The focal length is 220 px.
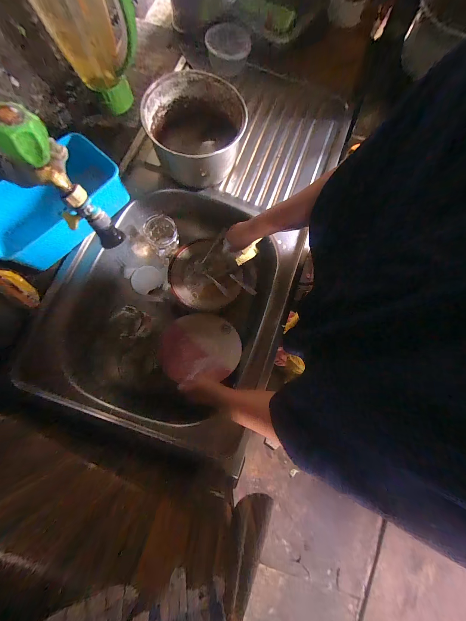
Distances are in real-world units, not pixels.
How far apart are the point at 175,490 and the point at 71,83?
0.91m

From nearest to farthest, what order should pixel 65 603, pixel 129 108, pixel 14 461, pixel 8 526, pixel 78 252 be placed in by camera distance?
pixel 65 603 → pixel 8 526 → pixel 14 461 → pixel 78 252 → pixel 129 108

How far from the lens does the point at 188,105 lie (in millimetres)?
508

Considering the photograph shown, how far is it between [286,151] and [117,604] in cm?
79.5

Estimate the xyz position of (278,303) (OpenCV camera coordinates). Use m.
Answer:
(0.105, -0.017, 0.509)

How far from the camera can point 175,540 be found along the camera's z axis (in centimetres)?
30.0

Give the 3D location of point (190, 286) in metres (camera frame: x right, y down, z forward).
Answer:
(-0.117, -0.065, 0.609)

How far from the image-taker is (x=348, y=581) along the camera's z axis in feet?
3.21

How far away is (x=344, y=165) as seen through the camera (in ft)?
1.19

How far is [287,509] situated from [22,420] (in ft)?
3.87

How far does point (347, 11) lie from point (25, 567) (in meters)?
1.29

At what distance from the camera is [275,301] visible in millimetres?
512

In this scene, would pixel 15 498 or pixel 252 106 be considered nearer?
pixel 15 498

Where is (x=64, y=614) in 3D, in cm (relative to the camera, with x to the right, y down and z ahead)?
(-12.3, 22.1, 16.1)

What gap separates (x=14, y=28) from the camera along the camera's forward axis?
0.42 meters

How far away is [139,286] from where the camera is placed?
20.06 inches

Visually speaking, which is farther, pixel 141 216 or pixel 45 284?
pixel 141 216

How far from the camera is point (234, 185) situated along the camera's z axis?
55.2 centimetres

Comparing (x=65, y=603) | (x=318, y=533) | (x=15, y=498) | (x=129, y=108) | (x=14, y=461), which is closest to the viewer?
(x=65, y=603)

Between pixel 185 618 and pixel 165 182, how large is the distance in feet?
2.25

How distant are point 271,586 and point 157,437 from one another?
1167 millimetres

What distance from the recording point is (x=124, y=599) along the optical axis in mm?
170

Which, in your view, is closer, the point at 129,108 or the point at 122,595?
the point at 122,595
